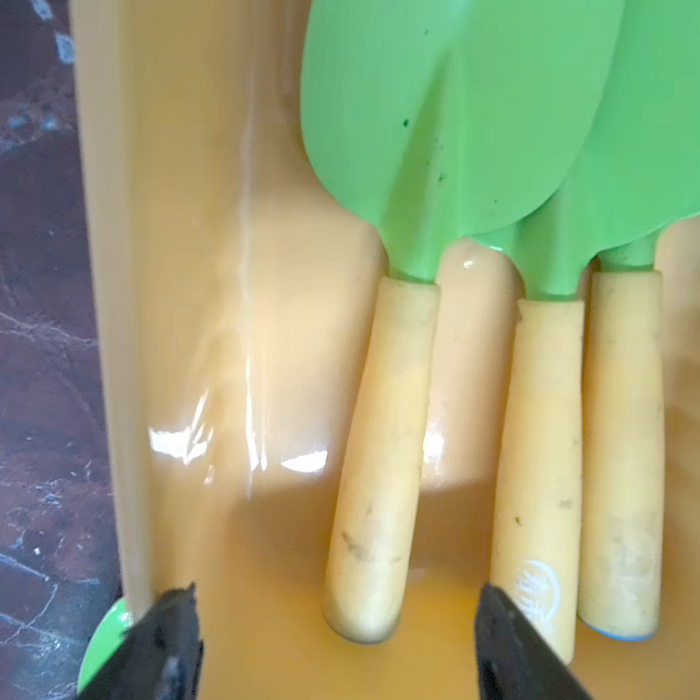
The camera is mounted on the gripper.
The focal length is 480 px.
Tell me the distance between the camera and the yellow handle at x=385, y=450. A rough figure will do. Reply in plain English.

Roughly 136 mm.

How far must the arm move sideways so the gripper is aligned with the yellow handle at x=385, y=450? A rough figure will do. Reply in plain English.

Something like 15 mm to the right.

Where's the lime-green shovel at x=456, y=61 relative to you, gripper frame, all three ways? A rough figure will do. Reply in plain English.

The move is 28 mm to the right, 93 mm up and 60 mm forward.

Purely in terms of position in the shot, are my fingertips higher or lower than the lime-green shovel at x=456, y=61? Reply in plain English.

In the shot, the fingertips appear lower than the lime-green shovel at x=456, y=61.

